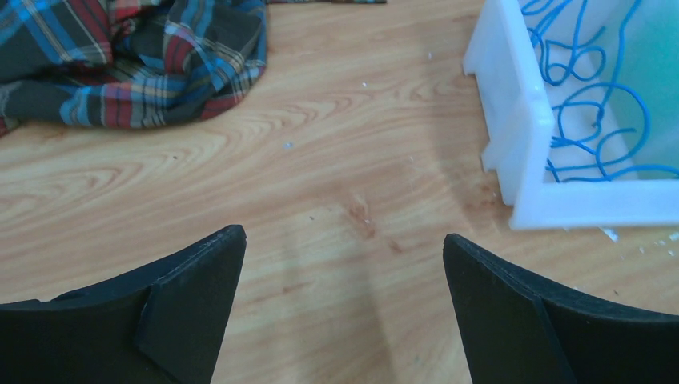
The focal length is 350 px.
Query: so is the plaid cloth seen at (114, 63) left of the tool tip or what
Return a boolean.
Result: True
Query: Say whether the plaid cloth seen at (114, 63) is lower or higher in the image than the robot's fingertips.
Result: Higher
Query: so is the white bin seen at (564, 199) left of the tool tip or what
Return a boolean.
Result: False
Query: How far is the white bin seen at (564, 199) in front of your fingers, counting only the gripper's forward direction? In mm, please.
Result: 45
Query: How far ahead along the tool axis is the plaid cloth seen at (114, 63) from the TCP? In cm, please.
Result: 17.0
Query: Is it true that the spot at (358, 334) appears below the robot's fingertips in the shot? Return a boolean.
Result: True
